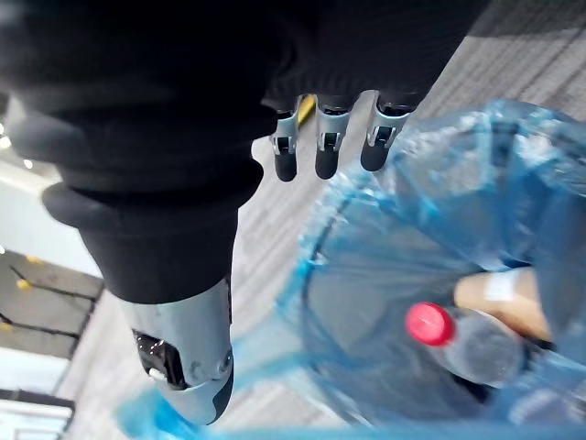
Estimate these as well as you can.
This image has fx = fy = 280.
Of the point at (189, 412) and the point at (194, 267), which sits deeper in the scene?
point at (189, 412)
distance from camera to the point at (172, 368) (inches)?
3.0
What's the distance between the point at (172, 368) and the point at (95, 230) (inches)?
1.7
